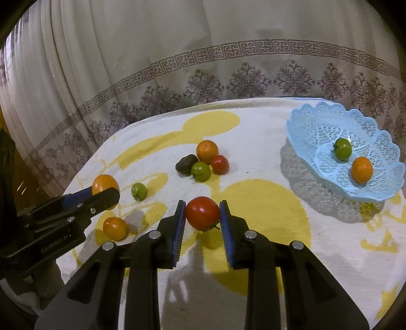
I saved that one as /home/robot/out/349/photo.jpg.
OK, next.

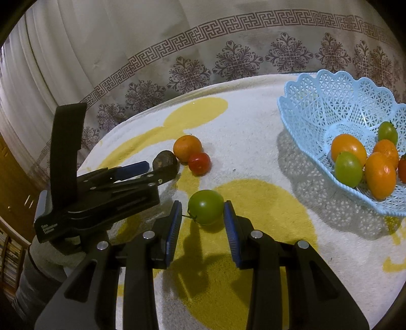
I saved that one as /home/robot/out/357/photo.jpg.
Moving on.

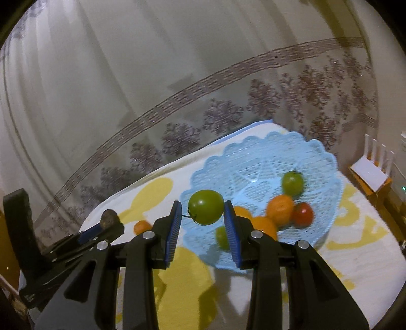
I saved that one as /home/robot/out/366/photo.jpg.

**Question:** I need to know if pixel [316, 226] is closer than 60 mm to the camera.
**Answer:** No.

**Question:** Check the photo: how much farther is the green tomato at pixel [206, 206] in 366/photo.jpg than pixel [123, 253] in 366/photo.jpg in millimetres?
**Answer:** 52 mm.

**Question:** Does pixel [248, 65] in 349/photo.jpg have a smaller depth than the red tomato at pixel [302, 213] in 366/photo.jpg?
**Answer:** No.

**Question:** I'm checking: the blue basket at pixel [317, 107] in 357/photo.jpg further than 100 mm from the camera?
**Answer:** Yes.

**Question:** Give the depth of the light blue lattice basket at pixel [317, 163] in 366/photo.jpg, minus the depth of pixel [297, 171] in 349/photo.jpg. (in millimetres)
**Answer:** -34 mm.

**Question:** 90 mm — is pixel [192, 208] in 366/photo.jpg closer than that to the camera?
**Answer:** No.

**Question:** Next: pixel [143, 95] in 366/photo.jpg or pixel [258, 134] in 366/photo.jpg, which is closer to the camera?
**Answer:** Pixel [258, 134] in 366/photo.jpg.

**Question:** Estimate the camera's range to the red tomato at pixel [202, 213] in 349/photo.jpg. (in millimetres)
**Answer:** 112 mm.

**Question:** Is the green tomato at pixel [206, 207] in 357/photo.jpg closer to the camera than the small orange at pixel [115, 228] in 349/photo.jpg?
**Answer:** Yes.

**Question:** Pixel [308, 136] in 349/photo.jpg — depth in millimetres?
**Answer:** 214 mm.

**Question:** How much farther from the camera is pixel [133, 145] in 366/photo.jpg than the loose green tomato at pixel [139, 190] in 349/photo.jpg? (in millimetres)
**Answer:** 269 mm.

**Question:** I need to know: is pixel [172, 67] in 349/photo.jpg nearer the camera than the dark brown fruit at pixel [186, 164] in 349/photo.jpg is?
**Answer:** No.

